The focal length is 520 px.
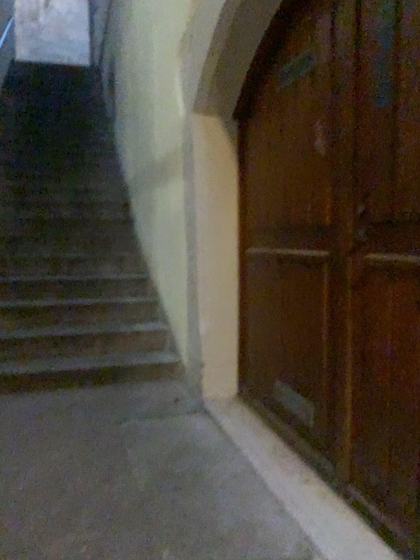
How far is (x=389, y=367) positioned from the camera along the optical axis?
1.75m

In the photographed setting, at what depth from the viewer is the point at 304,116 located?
229 centimetres

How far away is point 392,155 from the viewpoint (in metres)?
1.70

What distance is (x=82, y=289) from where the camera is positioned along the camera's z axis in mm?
4280

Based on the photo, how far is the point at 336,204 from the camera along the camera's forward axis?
206cm

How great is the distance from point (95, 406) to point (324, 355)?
1.42 m

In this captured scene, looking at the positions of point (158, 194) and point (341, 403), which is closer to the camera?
point (341, 403)

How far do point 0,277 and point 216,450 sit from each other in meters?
2.68

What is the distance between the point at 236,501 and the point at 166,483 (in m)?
0.30

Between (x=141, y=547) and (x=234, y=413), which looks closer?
(x=141, y=547)

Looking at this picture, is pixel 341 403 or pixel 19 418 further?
pixel 19 418

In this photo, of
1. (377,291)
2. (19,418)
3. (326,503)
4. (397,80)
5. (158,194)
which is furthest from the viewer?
(158,194)

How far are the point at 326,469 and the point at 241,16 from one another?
82.2 inches

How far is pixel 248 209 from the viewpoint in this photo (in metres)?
3.11

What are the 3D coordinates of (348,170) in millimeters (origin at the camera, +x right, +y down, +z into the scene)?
(518, -412, 1955)

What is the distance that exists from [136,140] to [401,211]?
372 centimetres

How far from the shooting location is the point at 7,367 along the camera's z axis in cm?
337

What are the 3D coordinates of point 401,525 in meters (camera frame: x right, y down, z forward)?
(0.63, 0.80, 1.71)

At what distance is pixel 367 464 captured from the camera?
191 cm

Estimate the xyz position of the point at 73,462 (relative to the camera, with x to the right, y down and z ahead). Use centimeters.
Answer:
(-59, 79, 228)

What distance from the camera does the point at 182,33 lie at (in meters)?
3.25

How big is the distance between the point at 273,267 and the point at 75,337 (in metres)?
1.71

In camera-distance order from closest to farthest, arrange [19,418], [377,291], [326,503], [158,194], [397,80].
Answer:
[397,80] < [377,291] < [326,503] < [19,418] < [158,194]
